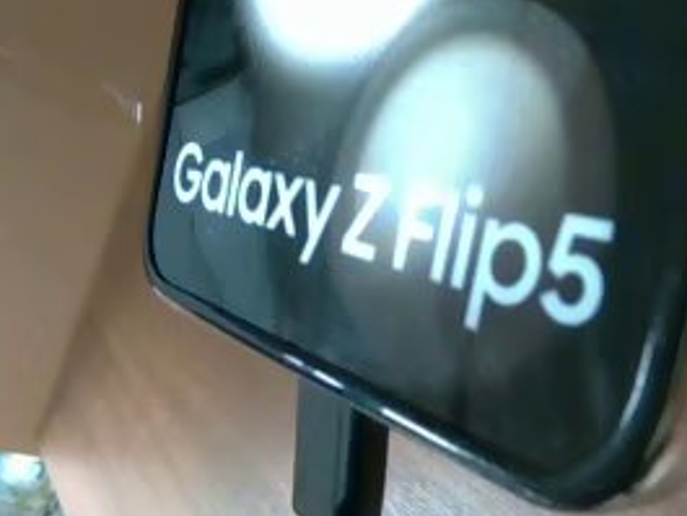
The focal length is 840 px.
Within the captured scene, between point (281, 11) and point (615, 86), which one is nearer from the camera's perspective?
point (615, 86)

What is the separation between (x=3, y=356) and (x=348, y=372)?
909 millimetres

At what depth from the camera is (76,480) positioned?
0.795m

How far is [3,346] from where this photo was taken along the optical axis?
2.933 feet

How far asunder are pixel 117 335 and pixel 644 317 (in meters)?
0.797

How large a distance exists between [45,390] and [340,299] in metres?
0.931

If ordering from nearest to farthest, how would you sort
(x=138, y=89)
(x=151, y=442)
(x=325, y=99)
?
(x=325, y=99) < (x=151, y=442) < (x=138, y=89)

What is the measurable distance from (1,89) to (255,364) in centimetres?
42.7

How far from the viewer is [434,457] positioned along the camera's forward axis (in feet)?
1.344

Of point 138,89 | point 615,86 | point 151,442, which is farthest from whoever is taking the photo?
point 138,89

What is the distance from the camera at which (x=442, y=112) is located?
65mm

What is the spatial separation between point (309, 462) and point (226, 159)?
0.108ft

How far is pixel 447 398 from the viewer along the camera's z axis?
6.1 cm

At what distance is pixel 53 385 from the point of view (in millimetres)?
931

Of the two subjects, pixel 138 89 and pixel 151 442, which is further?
pixel 138 89

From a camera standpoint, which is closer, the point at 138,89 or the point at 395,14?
the point at 395,14

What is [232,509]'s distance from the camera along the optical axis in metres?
0.549

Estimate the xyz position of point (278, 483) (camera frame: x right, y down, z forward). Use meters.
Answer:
(-0.040, 0.139, 0.513)

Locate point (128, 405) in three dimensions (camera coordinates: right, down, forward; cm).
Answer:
(-19.1, 13.2, 74.4)

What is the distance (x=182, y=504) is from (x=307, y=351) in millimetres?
573

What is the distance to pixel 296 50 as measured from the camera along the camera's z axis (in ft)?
0.261

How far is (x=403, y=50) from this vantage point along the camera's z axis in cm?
6.8

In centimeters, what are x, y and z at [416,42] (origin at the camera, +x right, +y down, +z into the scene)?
(0.6, -1.7, 6.7)
